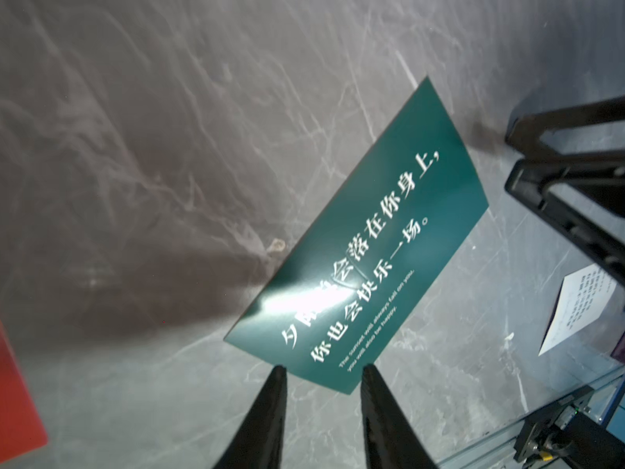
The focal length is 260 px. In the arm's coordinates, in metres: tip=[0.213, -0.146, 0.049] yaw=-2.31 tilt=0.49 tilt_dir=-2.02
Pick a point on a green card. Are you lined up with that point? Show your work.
Green card: at (322, 319)
Spot straight below the gripper: (291, 318)
Offset right in the image ≈ 0.017 m
Offset up in the image ≈ -0.006 m
Image right, in the arm's axes = (cos(yaw), sin(yaw)) = (cos(-2.31), sin(-2.31)) = (-0.674, -0.739)
Image up, in the arm's axes = (-sin(yaw), cos(yaw)) = (0.739, -0.674)
Move = offset right × image right + offset up × image up = 0.017 × (-0.674, -0.739) + (-0.006) × (0.739, -0.674) = (-0.016, -0.009) m
Target = tip + move = (0.213, -0.146) + (-0.016, -0.009) = (0.197, -0.155) m
Distance to move = √((-0.016)² + (-0.009)²) = 0.018 m
Lined up (within 0.02 m)? 0.018 < 0.02, so yes
